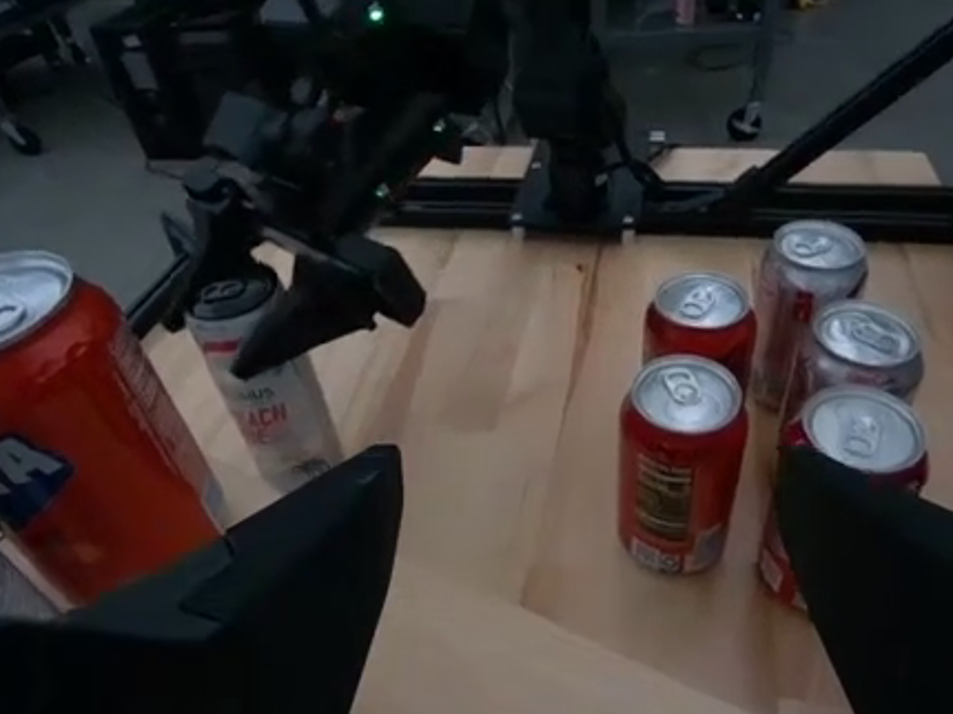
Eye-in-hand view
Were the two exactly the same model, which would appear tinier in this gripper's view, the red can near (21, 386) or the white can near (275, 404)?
The white can

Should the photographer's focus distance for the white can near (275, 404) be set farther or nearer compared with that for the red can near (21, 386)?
Farther

